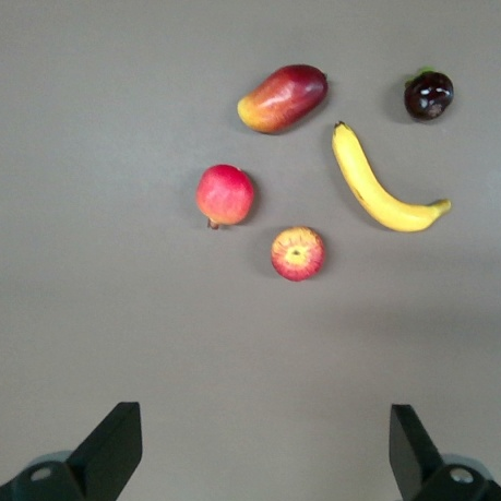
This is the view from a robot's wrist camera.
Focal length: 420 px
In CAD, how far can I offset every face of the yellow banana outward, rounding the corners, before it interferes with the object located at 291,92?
Roughly 3.5 centimeters
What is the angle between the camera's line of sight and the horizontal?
Roughly 79 deg
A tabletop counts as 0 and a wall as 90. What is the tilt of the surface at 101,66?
Roughly 0 deg
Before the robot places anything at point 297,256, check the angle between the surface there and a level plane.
Roughly 6 deg
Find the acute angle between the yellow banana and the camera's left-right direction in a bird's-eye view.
Roughly 33 deg
